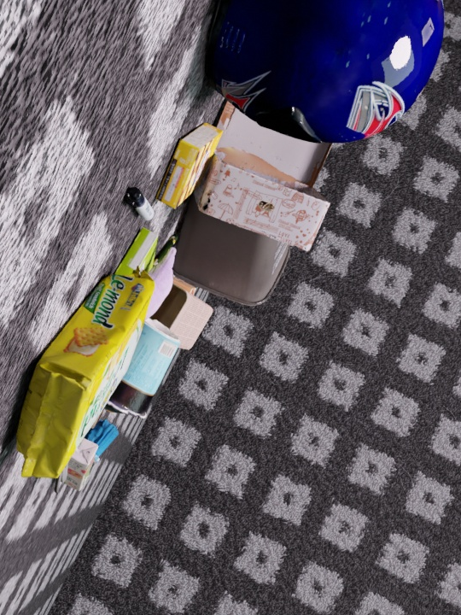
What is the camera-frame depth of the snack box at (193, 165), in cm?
105.0
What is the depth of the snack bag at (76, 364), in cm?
89.7
